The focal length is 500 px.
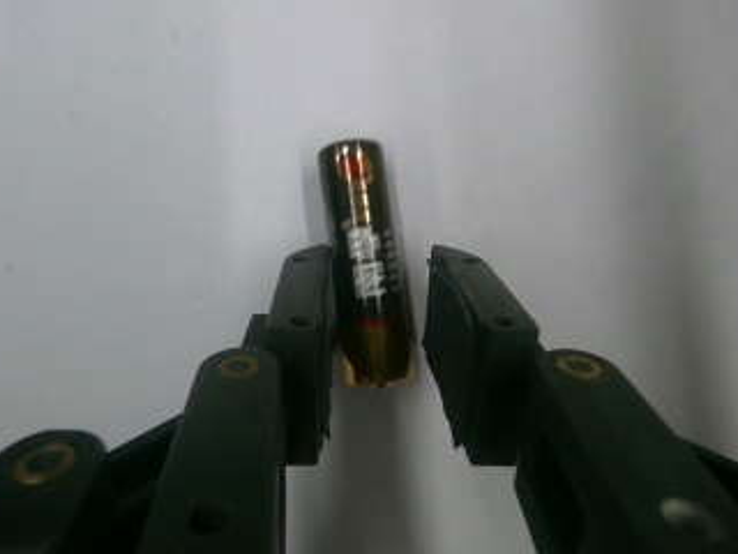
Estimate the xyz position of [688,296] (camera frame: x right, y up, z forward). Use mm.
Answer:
(72, -4, 116)

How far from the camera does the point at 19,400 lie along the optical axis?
0.107 metres

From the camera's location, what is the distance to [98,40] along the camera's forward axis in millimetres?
115

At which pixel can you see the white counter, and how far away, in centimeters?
[86,174], 11.2 centimeters

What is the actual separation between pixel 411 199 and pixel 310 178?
24 mm

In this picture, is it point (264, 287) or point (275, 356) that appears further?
point (264, 287)

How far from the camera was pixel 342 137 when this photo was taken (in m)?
0.116

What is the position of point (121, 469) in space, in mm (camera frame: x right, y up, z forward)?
(-30, -23, 59)

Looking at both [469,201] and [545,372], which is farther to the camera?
[469,201]

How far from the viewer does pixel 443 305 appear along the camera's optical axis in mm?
86

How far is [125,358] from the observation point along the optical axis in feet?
0.357

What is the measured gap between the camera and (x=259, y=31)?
0.117 m

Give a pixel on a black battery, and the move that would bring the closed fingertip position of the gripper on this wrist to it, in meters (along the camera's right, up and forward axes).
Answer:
(367, 264), offset (-0.003, 0.009, -0.023)

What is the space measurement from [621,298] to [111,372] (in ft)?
0.379

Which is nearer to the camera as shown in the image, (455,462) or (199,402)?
(199,402)

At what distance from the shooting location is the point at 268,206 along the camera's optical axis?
113 millimetres

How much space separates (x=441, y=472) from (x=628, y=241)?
0.067 m

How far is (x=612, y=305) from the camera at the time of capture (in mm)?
115

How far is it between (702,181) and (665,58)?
30 mm
